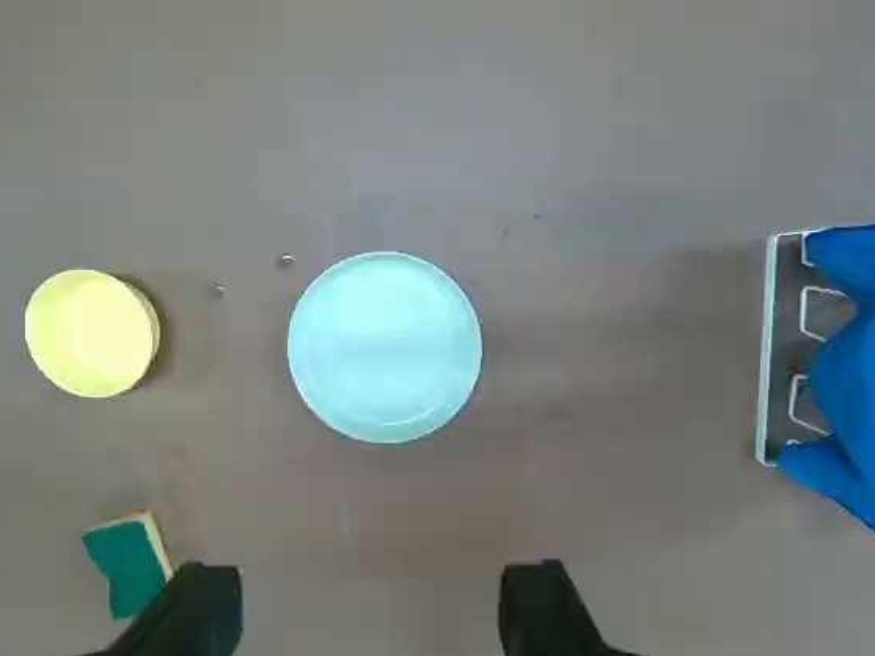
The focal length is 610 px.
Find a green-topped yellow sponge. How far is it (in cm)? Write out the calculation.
Position in the image: (124, 562)
Opposite edges: (104, 576), (165, 551)
Apparent span = sqrt((165 - 104)**2 + (576 - 551)**2) = 66 px
Real span ~ 6.9 cm
Depth = focal length * real span / apparent span = 610 * 6.9 / 66 = 63.8 cm
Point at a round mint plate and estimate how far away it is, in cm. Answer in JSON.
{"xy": [385, 346], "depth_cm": 59.0}
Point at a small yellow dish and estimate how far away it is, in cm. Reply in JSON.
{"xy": [93, 333], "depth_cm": 59.1}
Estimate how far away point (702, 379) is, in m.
0.594
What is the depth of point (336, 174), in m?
0.559
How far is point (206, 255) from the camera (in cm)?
57.8
